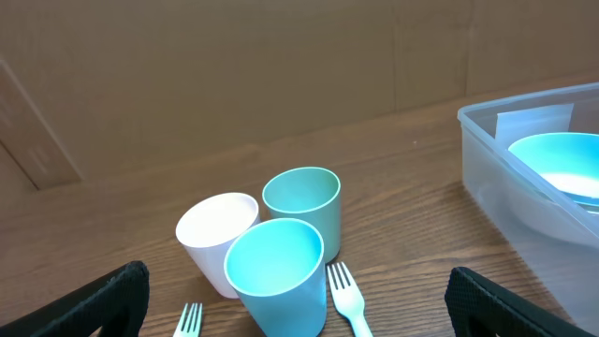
Q1. When packing items in order from the camera's right side to its left side, would the gripper be packed before the cup?
1: yes
2: no
A1. 1

Q2. On a round trip from its current spot to the cup and back, does the gripper's return leg head left in the camera view?
1: no
2: yes
A2. 1

Q3. Which of the image's two halves, right or left, should you print if you want the part of the teal bowl @ <560, 153> in the print?
1: right
2: left
A3. 1

